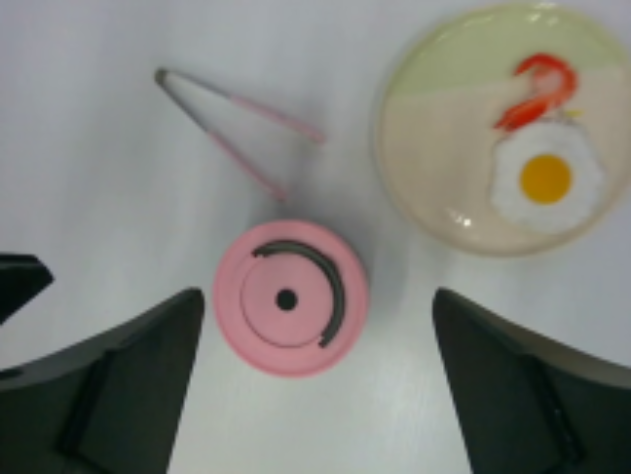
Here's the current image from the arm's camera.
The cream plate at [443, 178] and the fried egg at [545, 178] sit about 79 millimetres from each other.
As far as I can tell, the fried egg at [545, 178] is 327 millimetres from the camera.
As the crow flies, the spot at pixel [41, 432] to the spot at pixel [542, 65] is 388 millimetres.
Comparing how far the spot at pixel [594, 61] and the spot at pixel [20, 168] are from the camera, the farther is the spot at pixel [20, 168].
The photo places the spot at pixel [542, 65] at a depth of 329 millimetres.
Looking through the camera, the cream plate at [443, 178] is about 350 millimetres away.
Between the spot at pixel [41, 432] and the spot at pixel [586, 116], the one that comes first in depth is the spot at pixel [41, 432].
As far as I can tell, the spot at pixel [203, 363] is 406 millimetres from the camera.
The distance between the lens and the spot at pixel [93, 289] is 431 millimetres.
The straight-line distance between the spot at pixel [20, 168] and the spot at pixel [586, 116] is 554 millimetres.
